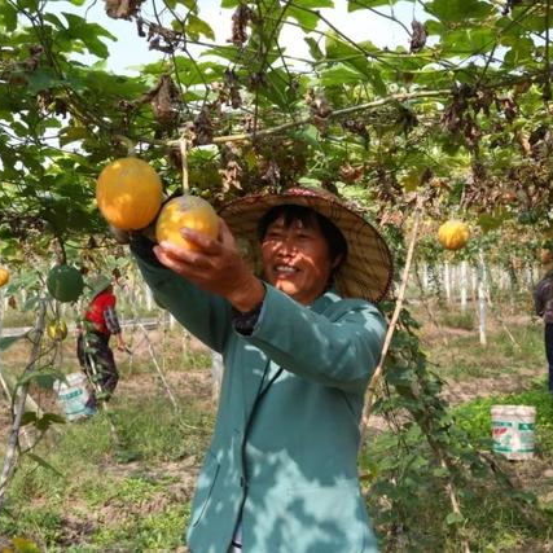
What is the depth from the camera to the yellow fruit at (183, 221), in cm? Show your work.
Edge pixels: (154, 225), (220, 225)
Physical size parallel to the image plane ≈ 9.1 cm
Size in the image = 220 - 154 = 66 px
Focal length ≈ 720 px
Distance from the camera = focal length · physical size / size in the image = 720 · 9.1 / 66 = 99.3 cm
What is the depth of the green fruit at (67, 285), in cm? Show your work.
Edge pixels: (65, 263), (65, 303)
Physical size parallel to the image plane ≈ 10.5 cm
Size in the image = 303 - 263 = 40 px
Distance from the camera = focal length · physical size / size in the image = 720 · 10.5 / 40 = 189.0 cm
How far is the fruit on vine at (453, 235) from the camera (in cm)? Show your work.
Edge pixels: (437, 235), (469, 235)
Physical size parallel to the image plane ≈ 17.5 cm
Size in the image = 469 - 437 = 32 px
Distance from the camera = focal length · physical size / size in the image = 720 · 17.5 / 32 = 393.8 cm
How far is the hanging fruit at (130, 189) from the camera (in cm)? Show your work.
Edge pixels: (129, 156), (129, 231)
Physical size parallel to the image plane ≈ 11.1 cm
Size in the image = 231 - 156 = 75 px
Distance from the camera = focal length · physical size / size in the image = 720 · 11.1 / 75 = 106.6 cm
